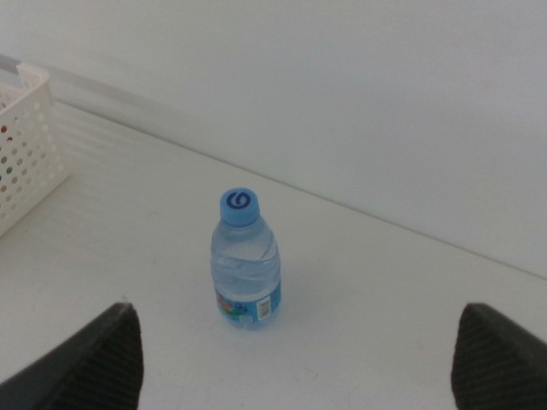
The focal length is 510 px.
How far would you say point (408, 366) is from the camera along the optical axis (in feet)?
1.608

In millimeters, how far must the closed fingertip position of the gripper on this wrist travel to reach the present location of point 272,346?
400

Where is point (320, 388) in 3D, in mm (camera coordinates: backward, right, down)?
(-475, 43, 169)

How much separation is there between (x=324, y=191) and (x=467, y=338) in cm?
52.7

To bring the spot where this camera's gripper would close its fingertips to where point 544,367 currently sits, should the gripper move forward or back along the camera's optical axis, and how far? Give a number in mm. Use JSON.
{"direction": "back", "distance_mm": 32}

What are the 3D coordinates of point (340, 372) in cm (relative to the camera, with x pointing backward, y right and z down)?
(-48.6, 6.3, 15.8)

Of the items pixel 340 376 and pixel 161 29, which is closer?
pixel 340 376

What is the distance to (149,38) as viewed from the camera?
0.595m

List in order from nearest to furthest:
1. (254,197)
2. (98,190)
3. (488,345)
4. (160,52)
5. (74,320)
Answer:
(488,345)
(254,197)
(74,320)
(160,52)
(98,190)

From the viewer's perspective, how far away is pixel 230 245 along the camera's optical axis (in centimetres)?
43.3

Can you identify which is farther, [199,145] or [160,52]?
[199,145]

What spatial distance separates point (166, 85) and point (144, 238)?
7.60 inches

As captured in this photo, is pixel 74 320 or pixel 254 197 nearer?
pixel 254 197

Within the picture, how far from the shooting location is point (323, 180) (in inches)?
24.49

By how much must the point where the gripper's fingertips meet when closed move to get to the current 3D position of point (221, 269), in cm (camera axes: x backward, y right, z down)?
(-33.4, -5.1, 2.4)

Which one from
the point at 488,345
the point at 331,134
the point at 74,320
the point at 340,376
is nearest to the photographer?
the point at 488,345

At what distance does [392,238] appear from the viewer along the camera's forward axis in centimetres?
59.7

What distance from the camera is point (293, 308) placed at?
21.05 inches

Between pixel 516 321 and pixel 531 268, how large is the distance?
70 millimetres

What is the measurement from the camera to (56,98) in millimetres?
781

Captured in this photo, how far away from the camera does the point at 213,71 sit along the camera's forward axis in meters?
0.583

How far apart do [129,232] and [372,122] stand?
304mm

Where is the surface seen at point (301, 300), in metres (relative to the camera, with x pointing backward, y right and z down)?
(-0.541, 0.029, 0.100)

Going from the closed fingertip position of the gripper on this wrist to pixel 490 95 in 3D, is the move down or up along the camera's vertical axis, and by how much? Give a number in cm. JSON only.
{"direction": "up", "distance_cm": 12.7}

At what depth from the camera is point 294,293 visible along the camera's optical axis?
0.547m

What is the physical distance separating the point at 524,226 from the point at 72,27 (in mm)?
576

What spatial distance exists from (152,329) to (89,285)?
9.2 cm
